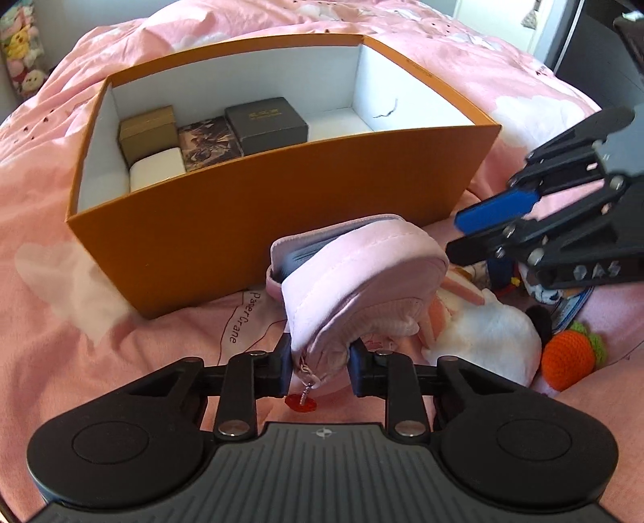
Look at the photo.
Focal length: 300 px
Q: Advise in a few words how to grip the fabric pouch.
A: Gently, without snagging the zip.
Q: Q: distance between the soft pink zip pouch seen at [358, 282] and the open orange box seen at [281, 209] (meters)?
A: around 0.08 m
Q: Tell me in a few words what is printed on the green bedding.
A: The bedding is pink, not green.
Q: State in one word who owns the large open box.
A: Unknown
